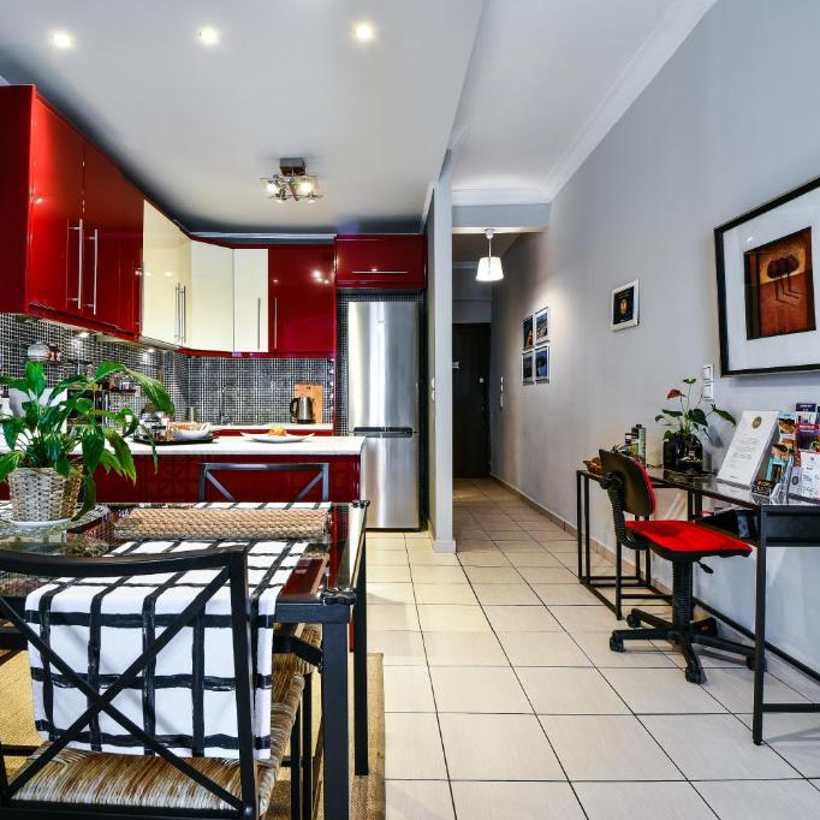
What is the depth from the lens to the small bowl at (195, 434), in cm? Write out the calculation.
Opposite edges: (172, 433), (213, 433)
Actual size across the line of sight ≈ 21.5 cm
Size in pixels = 213 − 172 = 41 px
Focal length ≈ 590 px
Distance from the camera = focal length × actual size / size in pixels = 590 × 21.5 / 41 = 309.4 cm
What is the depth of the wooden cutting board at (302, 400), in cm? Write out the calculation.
Opposite edges: (313, 383), (314, 424)
Actual size across the line of sight ≈ 35.9 cm
Size in pixels = √((314 − 313)² + (424 − 383)²) = 41 px
Distance from the camera = focal length × actual size / size in pixels = 590 × 35.9 / 41 = 516.6 cm
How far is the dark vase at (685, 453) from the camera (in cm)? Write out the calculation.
Opposite edges: (662, 452), (703, 452)
Actual size across the line of sight ≈ 19.1 cm
Size in pixels = 703 − 662 = 41 px
Distance from the camera = focal length × actual size / size in pixels = 590 × 19.1 / 41 = 274.9 cm
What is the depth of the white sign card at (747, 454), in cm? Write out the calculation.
Opposite edges: (762, 410), (733, 485)
Actual size across the line of sight ≈ 30.4 cm
Size in pixels = √((762 − 733)² + (485 − 410)²) = 80 px
Distance from the camera = focal length × actual size / size in pixels = 590 × 30.4 / 80 = 224.2 cm
